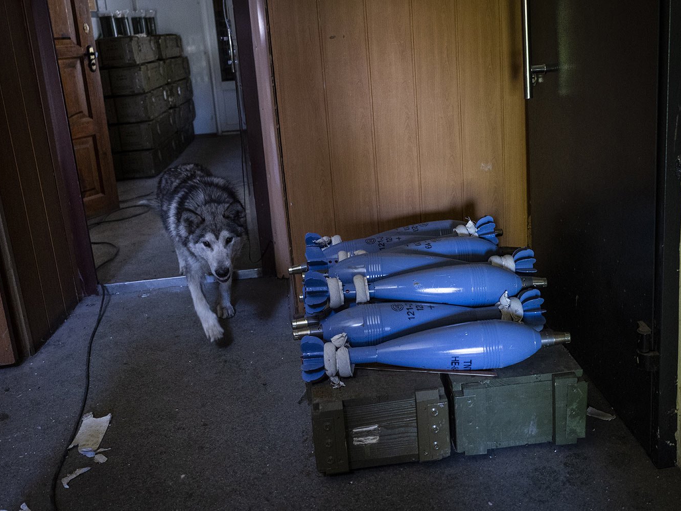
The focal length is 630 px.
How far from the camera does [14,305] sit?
9.92ft

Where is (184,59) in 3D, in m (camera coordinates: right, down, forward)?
(-2.43, -3.05, 9.82)

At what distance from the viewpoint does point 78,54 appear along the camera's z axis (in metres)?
5.23

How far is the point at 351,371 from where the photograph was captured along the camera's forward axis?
195 centimetres

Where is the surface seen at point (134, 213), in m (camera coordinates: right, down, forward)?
(-1.89, -0.38, 5.78)

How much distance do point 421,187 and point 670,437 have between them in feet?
5.32

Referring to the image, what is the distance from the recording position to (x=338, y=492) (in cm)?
192

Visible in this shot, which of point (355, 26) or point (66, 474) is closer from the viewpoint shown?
point (66, 474)

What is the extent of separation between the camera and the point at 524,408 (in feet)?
6.43

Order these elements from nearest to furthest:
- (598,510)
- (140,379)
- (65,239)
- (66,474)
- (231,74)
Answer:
(598,510), (66,474), (140,379), (65,239), (231,74)

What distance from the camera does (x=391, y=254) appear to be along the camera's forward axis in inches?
89.2

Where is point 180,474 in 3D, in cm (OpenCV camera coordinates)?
(-53, 72, 209)

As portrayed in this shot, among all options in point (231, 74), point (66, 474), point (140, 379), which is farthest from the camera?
point (231, 74)

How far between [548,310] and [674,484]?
1051 millimetres

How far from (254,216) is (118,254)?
1.34m

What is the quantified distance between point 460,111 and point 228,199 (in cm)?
142

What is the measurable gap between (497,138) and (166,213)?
2.08 m

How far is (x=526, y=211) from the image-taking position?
313cm

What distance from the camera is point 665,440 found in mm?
1882

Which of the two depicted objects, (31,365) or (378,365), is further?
(31,365)

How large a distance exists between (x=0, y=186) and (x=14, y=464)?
136cm

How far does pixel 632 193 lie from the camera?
1.90 metres

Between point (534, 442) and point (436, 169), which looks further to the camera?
point (436, 169)
